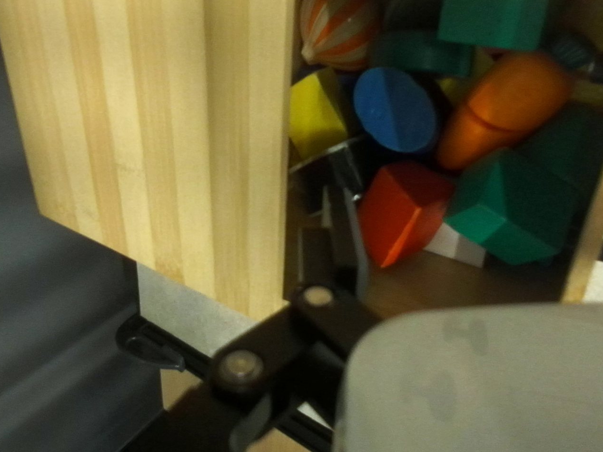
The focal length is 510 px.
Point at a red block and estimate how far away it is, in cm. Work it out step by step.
Location: (409, 194)
Edge pixels: (373, 260), (426, 168)
Size in pixels = √((426 − 373)² + (260 − 168)²) = 106 px
Physical size ≈ 5.2 cm
Depth = focal length × physical size ÷ size in pixels = 510 × 5.2 ÷ 106 = 25.0 cm
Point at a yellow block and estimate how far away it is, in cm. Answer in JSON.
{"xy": [320, 106], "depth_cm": 26.9}
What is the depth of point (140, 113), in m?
0.238
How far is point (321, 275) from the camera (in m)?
0.120
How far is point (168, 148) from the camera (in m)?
0.237
